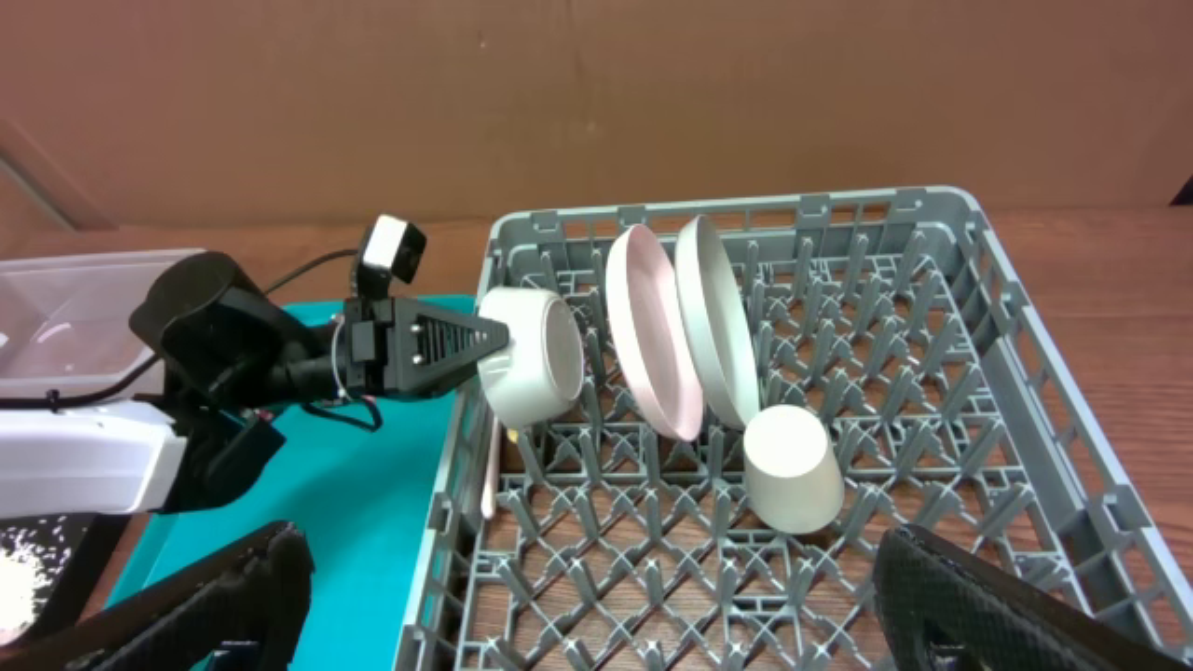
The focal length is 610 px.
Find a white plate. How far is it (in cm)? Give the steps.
Location: (698, 287)
Edge pixels: (690, 222), (741, 427)
Size in the image = √((741 - 690)² + (427 - 222)²) = 211 px
Real size ≈ 16.0 cm
Distance = focal length × real size / size in the image = 610 × 16.0 / 211 = 46.3 cm
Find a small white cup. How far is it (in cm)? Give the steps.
Location: (532, 373)
Edge pixels: (530, 289), (530, 424)
Size in the image = 424 - 289 = 135 px
Real size ≈ 10.5 cm
Distance = focal length × real size / size in the image = 610 × 10.5 / 135 = 47.4 cm
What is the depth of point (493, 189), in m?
0.782
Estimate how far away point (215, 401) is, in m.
0.403
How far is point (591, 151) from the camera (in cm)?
72.3
